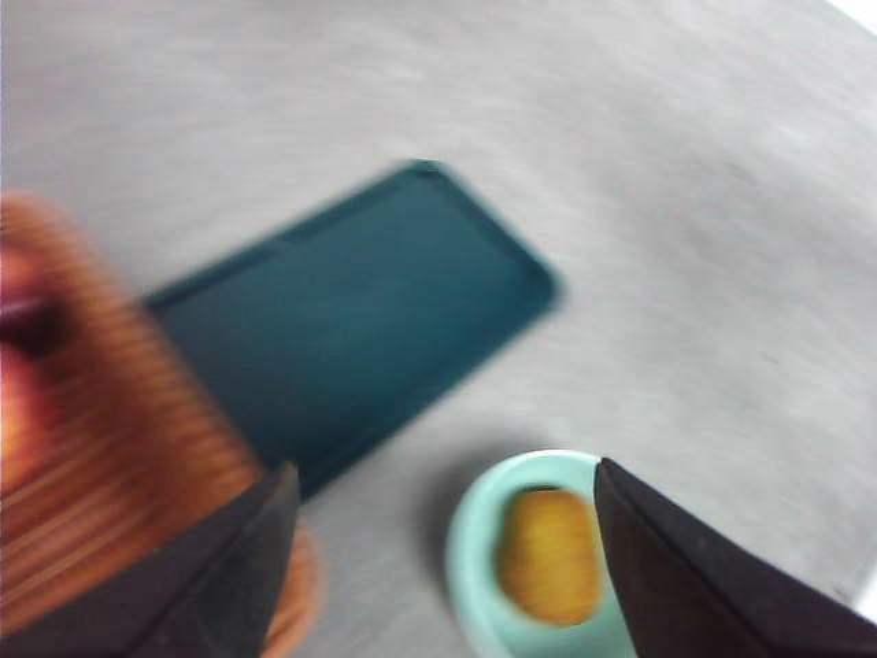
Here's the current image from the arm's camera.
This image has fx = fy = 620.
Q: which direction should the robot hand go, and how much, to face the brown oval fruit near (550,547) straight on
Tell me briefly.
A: 5.2 cm to the right and 14.9 cm down.
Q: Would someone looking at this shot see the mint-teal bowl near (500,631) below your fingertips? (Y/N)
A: Y.
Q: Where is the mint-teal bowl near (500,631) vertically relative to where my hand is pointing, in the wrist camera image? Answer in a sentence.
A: I'd say 20.4 cm down.
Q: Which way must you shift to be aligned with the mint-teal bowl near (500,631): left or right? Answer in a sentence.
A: It's right for the mint-teal bowl near (500,631).
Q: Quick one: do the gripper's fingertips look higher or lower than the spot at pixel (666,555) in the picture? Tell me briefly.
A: The gripper's fingertips are higher in the picture.
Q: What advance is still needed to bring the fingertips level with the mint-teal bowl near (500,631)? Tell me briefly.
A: 15.8 cm or so.
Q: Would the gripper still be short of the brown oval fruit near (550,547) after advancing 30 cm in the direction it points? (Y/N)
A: N
